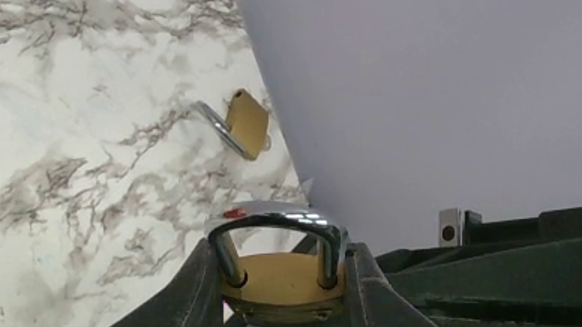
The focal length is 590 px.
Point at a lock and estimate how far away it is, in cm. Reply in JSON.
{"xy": [269, 287], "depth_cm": 14.4}
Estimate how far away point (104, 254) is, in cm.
48.1
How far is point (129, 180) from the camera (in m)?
0.517
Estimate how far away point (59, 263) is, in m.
0.444
